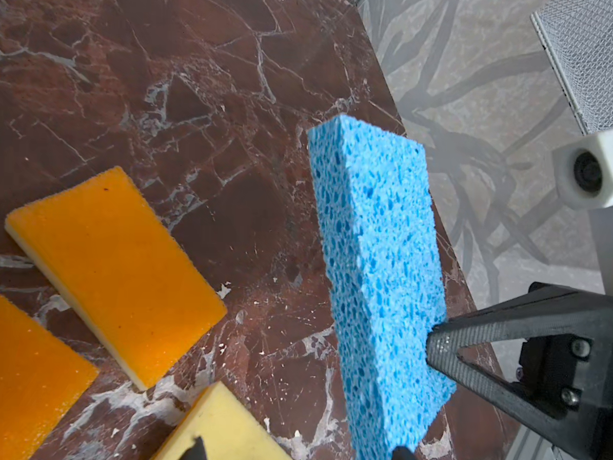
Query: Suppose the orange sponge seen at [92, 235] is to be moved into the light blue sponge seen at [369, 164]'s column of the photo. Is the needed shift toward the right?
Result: yes
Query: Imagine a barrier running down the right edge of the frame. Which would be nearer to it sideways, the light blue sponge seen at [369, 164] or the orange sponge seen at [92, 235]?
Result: the light blue sponge
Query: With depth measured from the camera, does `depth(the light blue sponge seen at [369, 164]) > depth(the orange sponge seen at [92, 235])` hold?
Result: no
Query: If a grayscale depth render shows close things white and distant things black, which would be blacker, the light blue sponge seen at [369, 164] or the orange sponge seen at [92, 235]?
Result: the orange sponge
